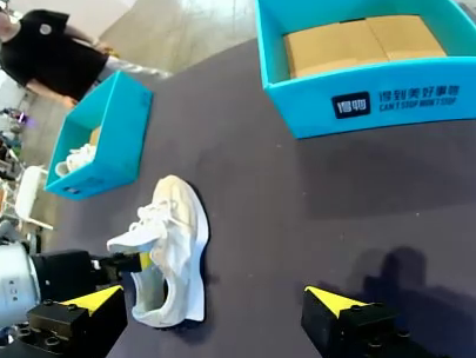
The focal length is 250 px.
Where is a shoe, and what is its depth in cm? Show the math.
Location: (171, 230)
Edges: (147, 205), (189, 318)
Apparent size = √((189 - 147)² + (318 - 205)²) = 121 px
Physical size ≈ 20.9 cm
Distance from the camera = focal length × physical size / apparent size = 250 × 20.9 / 121 = 43.2 cm
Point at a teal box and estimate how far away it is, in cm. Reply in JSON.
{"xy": [414, 91], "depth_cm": 22.7}
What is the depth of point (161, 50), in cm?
246.5
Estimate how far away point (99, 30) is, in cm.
434.4
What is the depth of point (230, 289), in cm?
40.1
